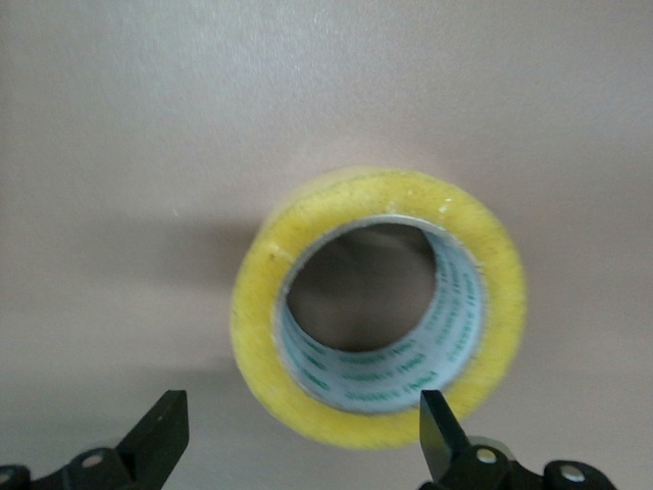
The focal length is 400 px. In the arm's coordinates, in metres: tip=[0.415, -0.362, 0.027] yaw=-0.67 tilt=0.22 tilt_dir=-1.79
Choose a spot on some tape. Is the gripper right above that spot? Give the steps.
Tape: at (352, 400)
Spot straight below the gripper: (304, 398)
Gap right in the image ≈ 0.018 m
Gap up in the image ≈ 0.005 m
Image right, in the arm's axes = (cos(yaw), sin(yaw)) = (cos(-0.67), sin(-0.67)) = (0.784, -0.621)
Image up, in the arm's axes = (-sin(yaw), cos(yaw)) = (0.621, 0.784)
Move = gap right × image right + gap up × image up = 0.018 × (0.784, -0.621) + 0.005 × (0.621, 0.784) = (0.017, -0.007) m
Target = tip + move = (0.415, -0.362) + (0.017, -0.007) = (0.432, -0.369) m
Length of the move = √(0.017² + (-0.007)²) = 0.018 m
Lined up (within 0.02 m)? 0.018 < 0.02, so yes
